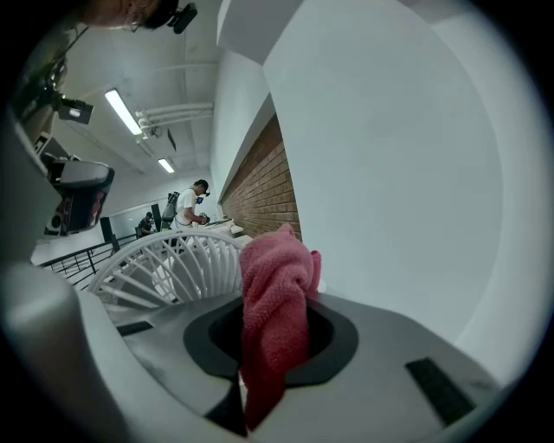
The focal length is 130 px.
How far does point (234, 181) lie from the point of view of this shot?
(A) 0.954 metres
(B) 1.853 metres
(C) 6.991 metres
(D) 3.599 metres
(B) 1.853 metres
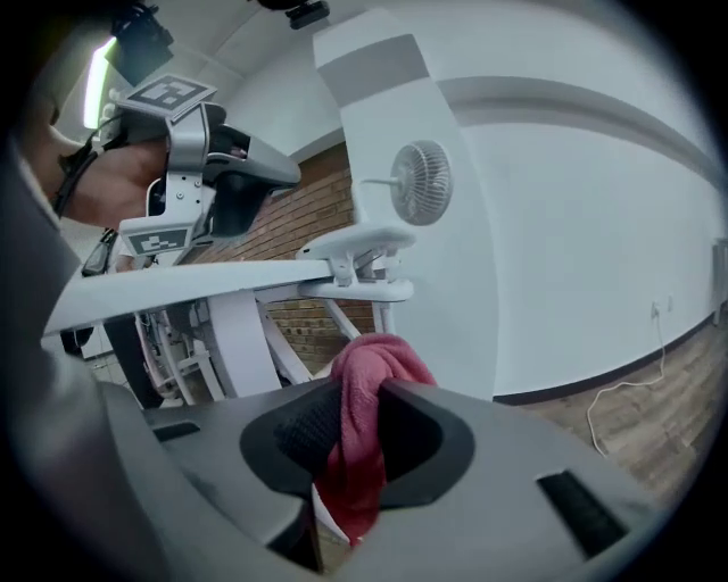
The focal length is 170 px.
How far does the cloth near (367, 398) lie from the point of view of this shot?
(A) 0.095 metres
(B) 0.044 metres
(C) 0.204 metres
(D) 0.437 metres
(A) 0.095 metres
